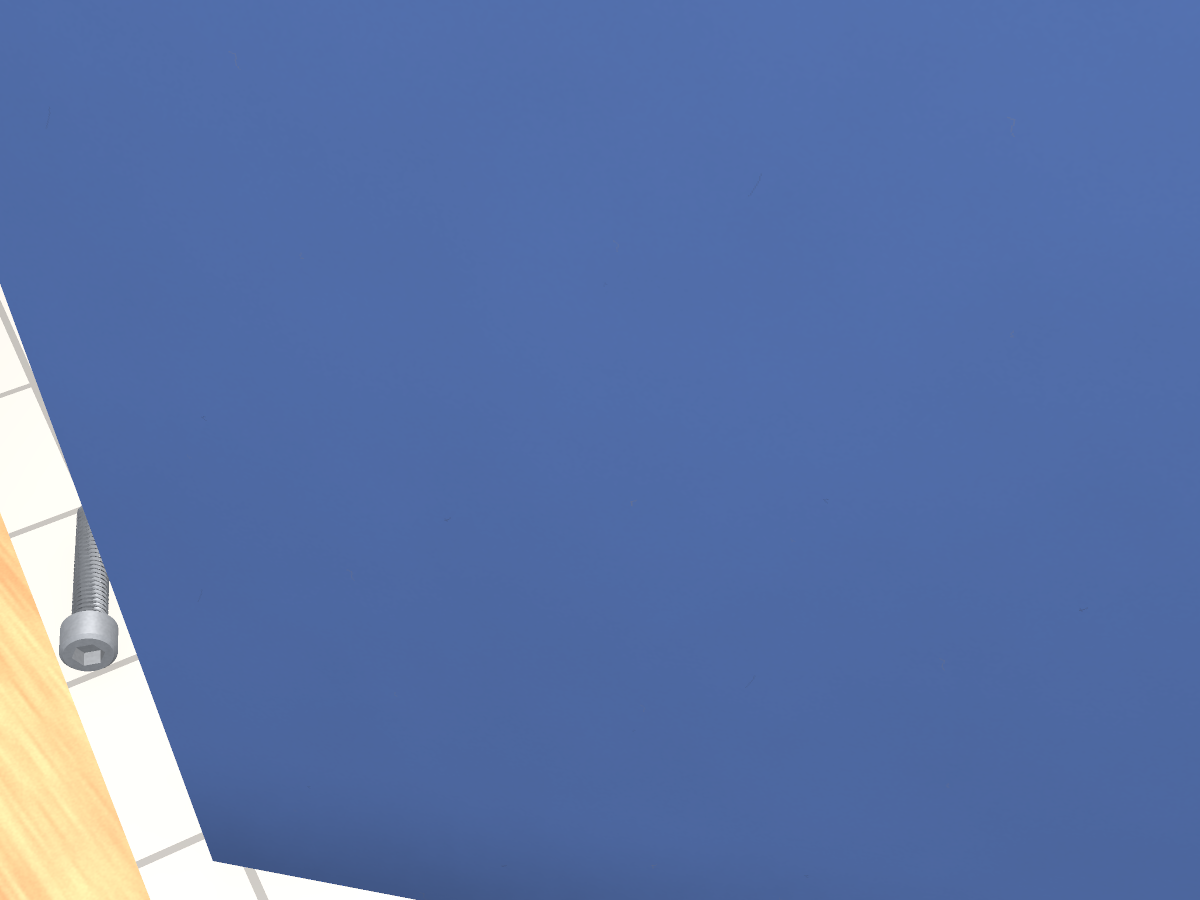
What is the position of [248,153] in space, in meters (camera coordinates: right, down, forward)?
(-0.044, -0.037, 0.217)

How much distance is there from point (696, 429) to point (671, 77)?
54 mm

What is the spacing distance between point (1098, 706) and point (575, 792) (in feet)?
0.303

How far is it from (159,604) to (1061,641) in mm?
146

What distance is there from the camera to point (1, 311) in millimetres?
478

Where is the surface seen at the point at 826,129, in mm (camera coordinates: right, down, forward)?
(25, -36, 194)

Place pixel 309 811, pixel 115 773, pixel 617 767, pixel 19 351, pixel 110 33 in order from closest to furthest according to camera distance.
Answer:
pixel 110 33 → pixel 617 767 → pixel 309 811 → pixel 115 773 → pixel 19 351

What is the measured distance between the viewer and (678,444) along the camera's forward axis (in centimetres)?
23.4

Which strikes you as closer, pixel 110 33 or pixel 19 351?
pixel 110 33

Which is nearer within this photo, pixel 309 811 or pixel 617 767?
pixel 617 767

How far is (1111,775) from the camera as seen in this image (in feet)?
0.850

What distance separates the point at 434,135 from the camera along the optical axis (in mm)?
208

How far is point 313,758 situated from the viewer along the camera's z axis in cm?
30.9

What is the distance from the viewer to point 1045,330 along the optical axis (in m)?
0.206

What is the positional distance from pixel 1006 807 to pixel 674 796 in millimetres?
55

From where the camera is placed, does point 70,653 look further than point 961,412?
Yes

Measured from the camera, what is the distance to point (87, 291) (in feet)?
0.791

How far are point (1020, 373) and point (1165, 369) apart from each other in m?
0.017

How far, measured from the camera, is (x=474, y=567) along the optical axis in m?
0.262

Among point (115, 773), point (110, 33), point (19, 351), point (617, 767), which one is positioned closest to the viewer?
point (110, 33)

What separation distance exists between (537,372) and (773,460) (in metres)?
0.034

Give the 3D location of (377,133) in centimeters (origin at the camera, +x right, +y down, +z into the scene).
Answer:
(-2.7, -3.8, 21.0)

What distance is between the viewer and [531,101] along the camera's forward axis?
201mm
